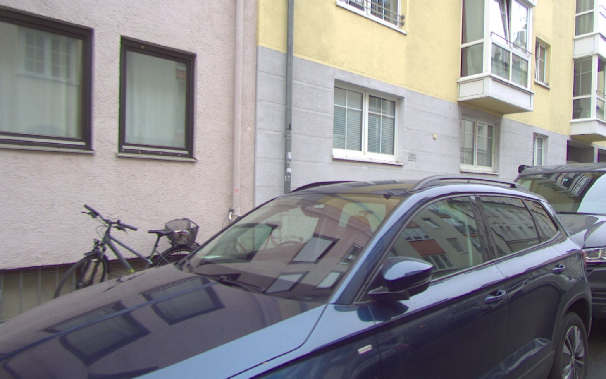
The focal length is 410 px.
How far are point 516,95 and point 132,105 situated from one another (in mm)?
8270

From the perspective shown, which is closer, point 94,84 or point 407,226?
point 407,226

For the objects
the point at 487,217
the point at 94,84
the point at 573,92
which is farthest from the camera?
the point at 573,92

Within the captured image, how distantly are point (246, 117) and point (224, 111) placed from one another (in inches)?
14.5

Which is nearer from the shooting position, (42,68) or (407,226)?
(407,226)

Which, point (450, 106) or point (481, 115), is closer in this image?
point (450, 106)

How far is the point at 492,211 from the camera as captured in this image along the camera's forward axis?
2.35m

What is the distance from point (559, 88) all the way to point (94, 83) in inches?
527

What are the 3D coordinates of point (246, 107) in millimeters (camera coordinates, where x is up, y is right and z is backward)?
(1119, -795, -5895)

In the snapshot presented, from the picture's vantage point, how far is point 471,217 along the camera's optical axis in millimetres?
2449

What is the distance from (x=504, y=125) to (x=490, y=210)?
9.32 metres

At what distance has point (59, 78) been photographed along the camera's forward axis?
4.85 metres

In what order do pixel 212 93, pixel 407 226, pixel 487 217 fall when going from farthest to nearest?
pixel 212 93 > pixel 407 226 > pixel 487 217

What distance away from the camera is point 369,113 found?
24.9 ft

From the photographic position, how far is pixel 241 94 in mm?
5696

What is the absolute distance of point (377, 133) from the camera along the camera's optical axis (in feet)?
25.6

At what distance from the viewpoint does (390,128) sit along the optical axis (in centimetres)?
806

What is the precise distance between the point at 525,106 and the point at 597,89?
5172 millimetres

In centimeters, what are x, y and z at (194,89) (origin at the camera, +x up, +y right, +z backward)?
(127, -143, -545)

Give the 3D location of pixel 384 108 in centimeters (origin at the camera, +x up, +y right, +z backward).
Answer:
(152, 159, -794)

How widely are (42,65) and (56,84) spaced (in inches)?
8.7

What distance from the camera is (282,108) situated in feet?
20.4

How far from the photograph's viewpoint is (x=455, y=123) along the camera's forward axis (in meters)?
9.13
